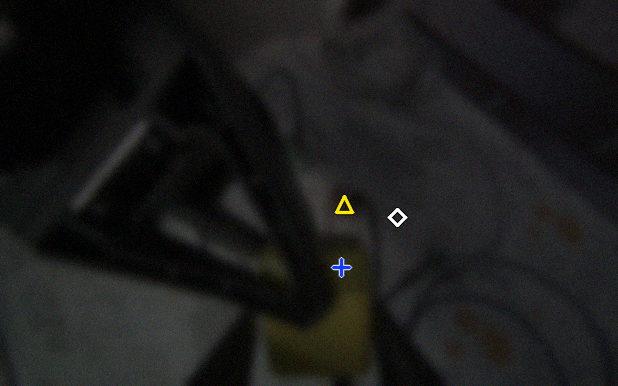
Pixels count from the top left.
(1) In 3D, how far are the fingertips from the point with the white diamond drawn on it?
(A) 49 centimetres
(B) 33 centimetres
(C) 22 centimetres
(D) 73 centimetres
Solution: C
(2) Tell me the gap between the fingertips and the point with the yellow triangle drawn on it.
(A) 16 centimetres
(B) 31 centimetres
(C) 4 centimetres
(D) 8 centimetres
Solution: A
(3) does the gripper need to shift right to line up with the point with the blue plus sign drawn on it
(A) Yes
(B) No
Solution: A
